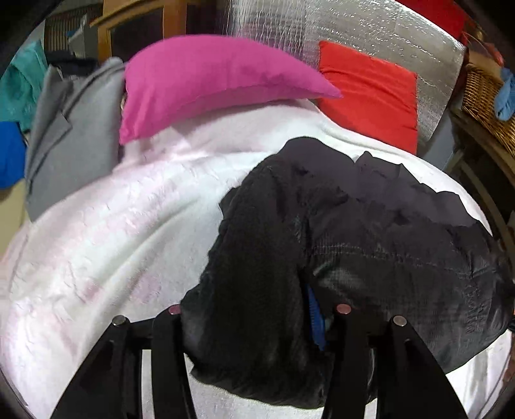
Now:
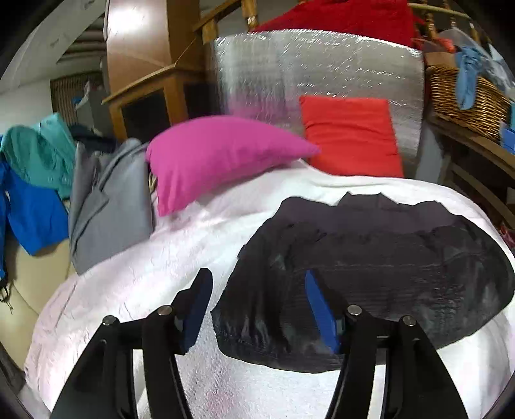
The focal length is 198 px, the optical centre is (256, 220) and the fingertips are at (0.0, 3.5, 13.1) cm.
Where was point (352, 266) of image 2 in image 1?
[390, 255]
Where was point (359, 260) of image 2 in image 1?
[399, 248]
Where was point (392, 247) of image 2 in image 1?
[430, 238]
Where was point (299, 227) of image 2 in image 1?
[317, 177]
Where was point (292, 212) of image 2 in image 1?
[304, 157]
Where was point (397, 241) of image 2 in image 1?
[432, 231]
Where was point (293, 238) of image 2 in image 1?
[309, 191]
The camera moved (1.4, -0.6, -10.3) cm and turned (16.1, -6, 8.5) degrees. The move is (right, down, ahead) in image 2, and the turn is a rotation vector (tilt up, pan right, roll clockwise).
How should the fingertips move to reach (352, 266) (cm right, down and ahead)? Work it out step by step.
In image 1: (390, 255)
Lens distortion: too large to triangulate
Depth ~ 22.2 cm
Right of the camera ~ 12.0 cm
Down from the camera ~ 5.7 cm
Offset = (right, down, depth) - fingertips = (12.0, 5.7, 22.2) - (0.0, 3.5, 13.1) = (12.0, 2.2, 9.1) cm
Between the fingers? no
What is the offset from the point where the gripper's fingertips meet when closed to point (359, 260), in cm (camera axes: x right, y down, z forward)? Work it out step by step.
In image 1: (399, 248)
Lens distortion: too large to triangulate
Depth ~ 22.7 cm
Right of the camera ~ 13.3 cm
Down from the camera ~ 5.1 cm
Offset = (right, down, depth) - fingertips = (13.3, 5.1, 22.7) - (0.0, 3.5, 13.1) = (13.3, 1.6, 9.6) cm
Between the fingers? no
